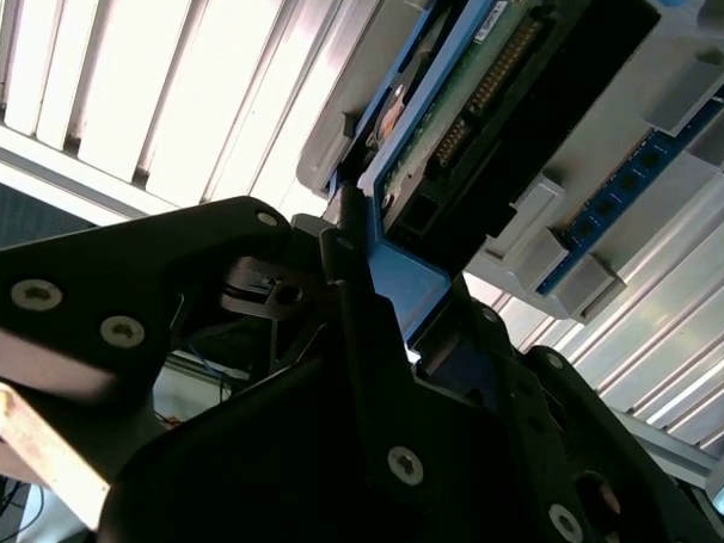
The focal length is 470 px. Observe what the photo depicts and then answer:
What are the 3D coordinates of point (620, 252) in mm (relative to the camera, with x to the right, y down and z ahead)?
(160, -12, 293)

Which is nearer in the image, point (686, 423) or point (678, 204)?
point (678, 204)

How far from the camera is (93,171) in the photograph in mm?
269

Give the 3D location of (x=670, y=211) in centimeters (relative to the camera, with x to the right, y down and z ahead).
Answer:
(18.3, -3.5, 28.0)

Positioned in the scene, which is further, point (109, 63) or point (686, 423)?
point (686, 423)

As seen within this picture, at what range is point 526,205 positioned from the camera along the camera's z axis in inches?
10.50

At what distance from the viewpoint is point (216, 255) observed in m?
0.094

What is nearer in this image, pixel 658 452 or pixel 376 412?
pixel 376 412

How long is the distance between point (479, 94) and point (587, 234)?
0.186 meters

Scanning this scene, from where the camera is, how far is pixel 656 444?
1.314 feet

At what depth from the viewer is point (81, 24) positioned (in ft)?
0.754

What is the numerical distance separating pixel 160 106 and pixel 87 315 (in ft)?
0.717

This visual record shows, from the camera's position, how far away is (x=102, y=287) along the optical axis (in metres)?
0.072

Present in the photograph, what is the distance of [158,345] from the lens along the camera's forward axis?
68 mm

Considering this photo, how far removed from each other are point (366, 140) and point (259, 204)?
11.8 cm

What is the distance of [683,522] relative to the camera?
8.5cm

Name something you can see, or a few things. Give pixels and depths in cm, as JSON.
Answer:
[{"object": "disk", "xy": [499, 84], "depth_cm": 10.4}]
